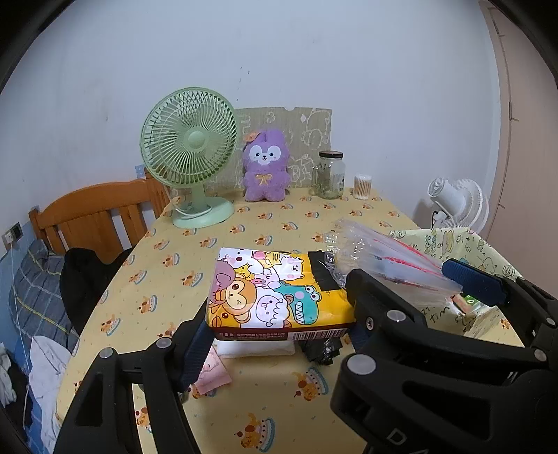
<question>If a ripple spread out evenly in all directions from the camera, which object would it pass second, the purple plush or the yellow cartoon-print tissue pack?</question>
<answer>the purple plush</answer>
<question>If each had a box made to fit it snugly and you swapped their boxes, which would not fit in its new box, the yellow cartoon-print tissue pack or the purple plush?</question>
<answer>the purple plush</answer>
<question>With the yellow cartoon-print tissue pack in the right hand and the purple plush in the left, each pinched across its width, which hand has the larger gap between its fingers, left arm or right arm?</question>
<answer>left arm</answer>
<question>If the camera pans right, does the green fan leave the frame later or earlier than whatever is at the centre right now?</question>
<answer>earlier</answer>
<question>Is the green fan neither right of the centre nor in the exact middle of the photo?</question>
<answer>yes</answer>
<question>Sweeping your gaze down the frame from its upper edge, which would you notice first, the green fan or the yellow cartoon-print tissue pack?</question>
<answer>the green fan</answer>
